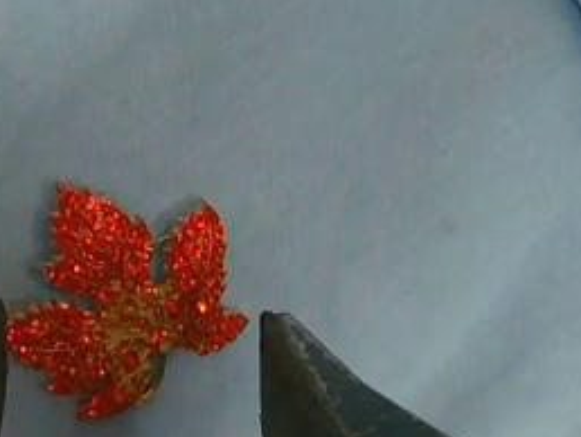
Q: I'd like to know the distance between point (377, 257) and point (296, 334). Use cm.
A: ~5.0 centimeters.
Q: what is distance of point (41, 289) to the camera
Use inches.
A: ~6.1 inches.
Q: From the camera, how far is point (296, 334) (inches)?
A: ~5.1 inches.
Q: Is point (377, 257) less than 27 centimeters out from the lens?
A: Yes.
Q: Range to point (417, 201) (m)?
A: ~0.178 meters.
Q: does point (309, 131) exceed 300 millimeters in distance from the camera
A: No.
